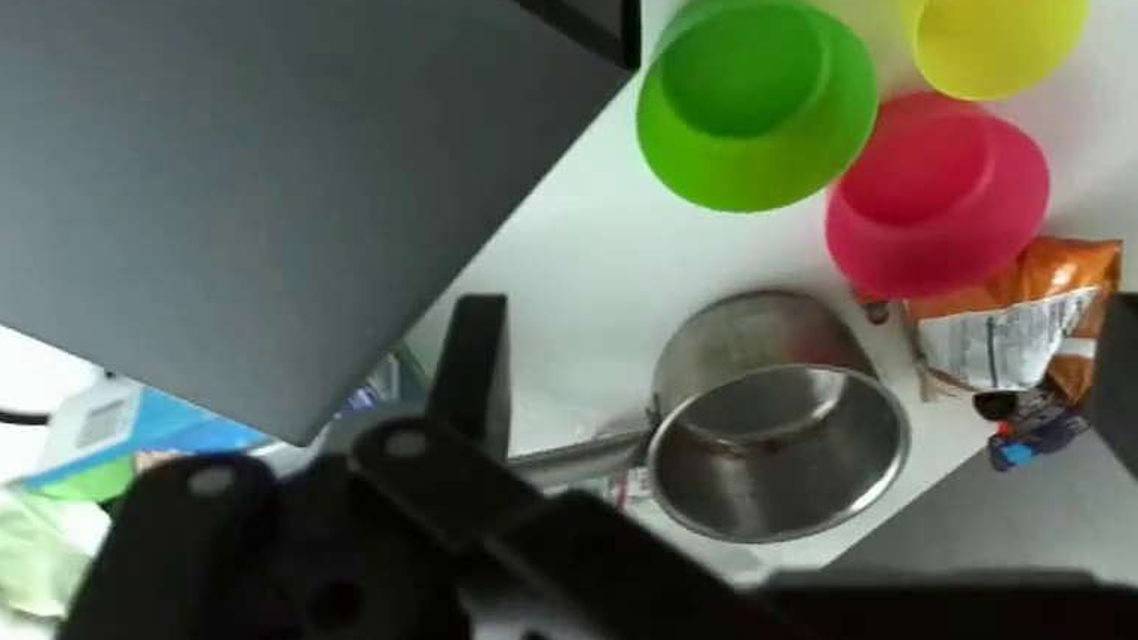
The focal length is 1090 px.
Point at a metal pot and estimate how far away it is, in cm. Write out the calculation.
Position in the image: (777, 422)
Edge pixels: (656, 368), (790, 538)
Apparent size = √((790 − 656)² + (538 − 368)²) = 216 px
Actual size ≈ 13.7 cm
Distance from the camera = focal length × actual size ÷ apparent size = 1090 × 13.7 ÷ 216 = 69.1 cm
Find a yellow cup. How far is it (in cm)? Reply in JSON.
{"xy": [1000, 14], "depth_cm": 52.4}
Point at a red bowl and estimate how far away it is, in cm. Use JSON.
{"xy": [936, 193], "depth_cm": 61.2}
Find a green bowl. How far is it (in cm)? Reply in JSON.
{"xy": [756, 98], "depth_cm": 57.8}
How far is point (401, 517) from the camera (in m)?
0.11
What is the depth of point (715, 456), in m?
0.70
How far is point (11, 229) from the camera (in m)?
0.35
